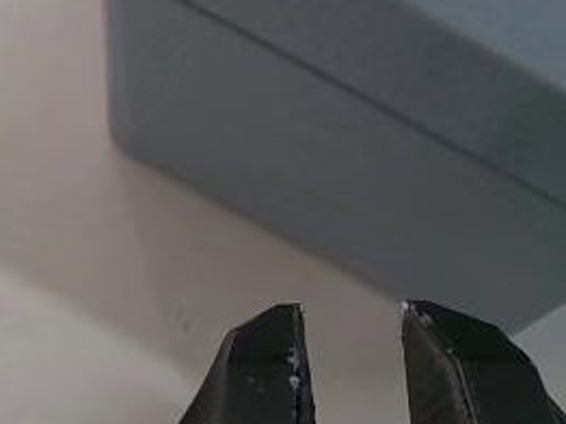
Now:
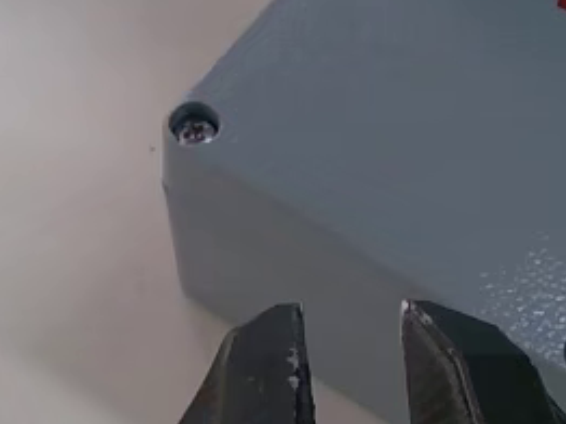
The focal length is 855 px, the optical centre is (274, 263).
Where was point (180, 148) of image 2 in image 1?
moved
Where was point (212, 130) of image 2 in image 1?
moved
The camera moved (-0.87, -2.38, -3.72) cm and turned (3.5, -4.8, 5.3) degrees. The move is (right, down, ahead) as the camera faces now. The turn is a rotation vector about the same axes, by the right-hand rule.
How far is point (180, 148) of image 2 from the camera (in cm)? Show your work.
Same point in image 1: it moved, so can't triangulate
Depth ≈ 12.7 cm
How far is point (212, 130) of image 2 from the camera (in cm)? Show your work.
Same point in image 1: it moved, so can't triangulate
Depth ≈ 13.1 cm
